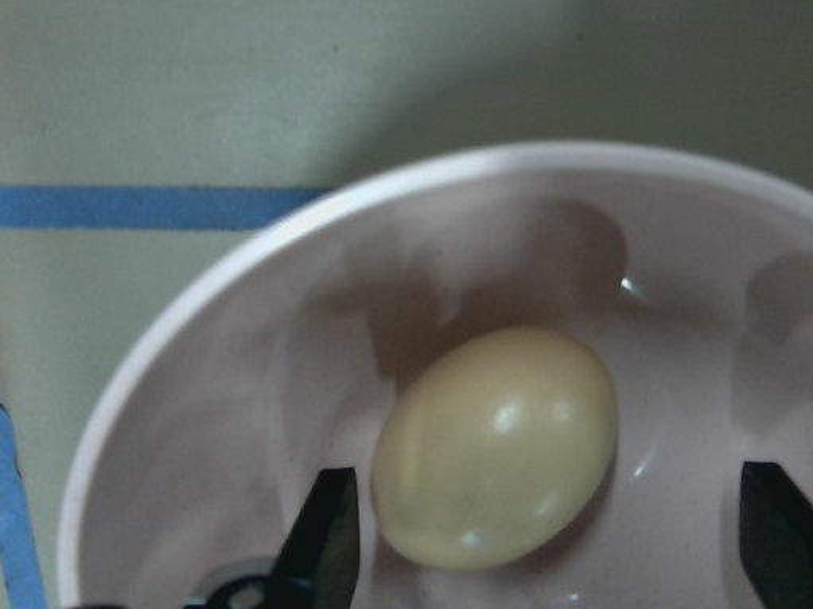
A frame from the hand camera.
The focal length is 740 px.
the egg located at (x=495, y=468) height off gripper centerline, wrist view (centimetres)	1.4 up
the egg located at (x=495, y=468) sideways correction (centimetres)	1.1 left
the egg located at (x=495, y=468) depth (centimetres)	14.1
